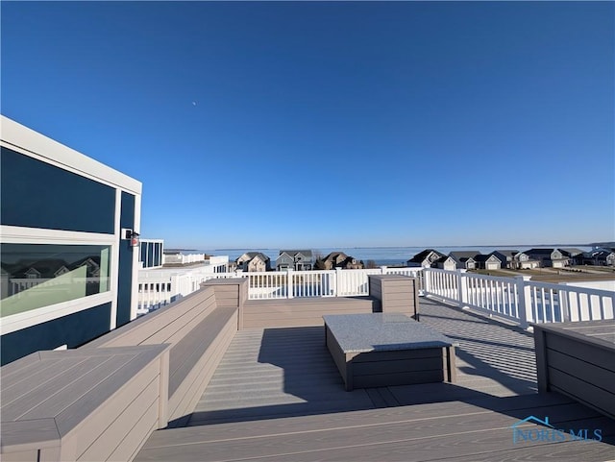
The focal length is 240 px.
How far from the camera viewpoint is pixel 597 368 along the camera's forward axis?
4.49ft

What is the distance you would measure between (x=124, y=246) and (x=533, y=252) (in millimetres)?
58222

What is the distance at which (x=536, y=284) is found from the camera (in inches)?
150

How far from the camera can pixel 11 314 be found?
2279mm

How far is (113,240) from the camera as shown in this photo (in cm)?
378

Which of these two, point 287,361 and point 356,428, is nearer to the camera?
point 356,428

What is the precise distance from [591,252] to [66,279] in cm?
6582

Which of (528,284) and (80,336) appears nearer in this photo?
(80,336)

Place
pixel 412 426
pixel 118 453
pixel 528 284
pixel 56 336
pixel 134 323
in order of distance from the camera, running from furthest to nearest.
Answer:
pixel 528 284
pixel 56 336
pixel 134 323
pixel 412 426
pixel 118 453

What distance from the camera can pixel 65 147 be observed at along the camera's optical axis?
2912 mm

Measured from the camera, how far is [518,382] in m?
2.28

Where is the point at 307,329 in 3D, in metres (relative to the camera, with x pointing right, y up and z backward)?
(0.01, -1.71, -4.20)

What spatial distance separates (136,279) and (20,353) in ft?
6.96

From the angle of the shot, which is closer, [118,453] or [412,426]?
[118,453]

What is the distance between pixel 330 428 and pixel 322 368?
1.56 meters

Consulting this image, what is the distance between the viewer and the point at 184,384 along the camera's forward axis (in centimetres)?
179

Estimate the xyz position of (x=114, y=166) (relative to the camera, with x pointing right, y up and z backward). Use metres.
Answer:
(-3.13, 1.04, -3.94)

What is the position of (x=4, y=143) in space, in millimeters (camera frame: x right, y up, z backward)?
(-2725, 786, -2182)

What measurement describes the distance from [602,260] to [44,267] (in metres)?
55.7

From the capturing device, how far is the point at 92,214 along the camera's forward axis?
3338 mm

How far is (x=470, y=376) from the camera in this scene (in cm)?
243

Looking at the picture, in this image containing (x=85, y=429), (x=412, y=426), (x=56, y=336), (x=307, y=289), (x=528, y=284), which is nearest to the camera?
(x=85, y=429)

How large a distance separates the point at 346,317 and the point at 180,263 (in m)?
12.2
